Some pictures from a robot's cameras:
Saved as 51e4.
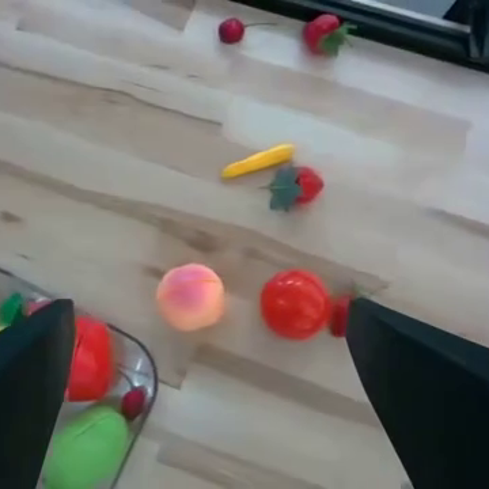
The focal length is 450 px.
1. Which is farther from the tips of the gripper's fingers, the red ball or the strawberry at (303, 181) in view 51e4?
The strawberry
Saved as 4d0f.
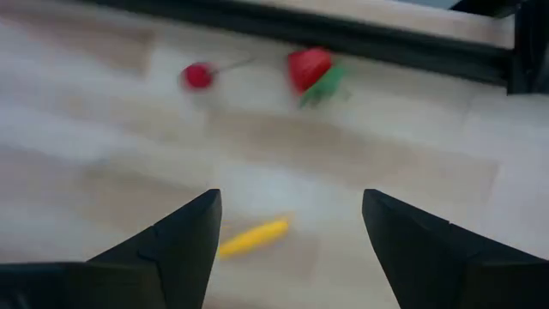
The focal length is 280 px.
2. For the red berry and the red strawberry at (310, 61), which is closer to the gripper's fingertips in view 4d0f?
The red strawberry
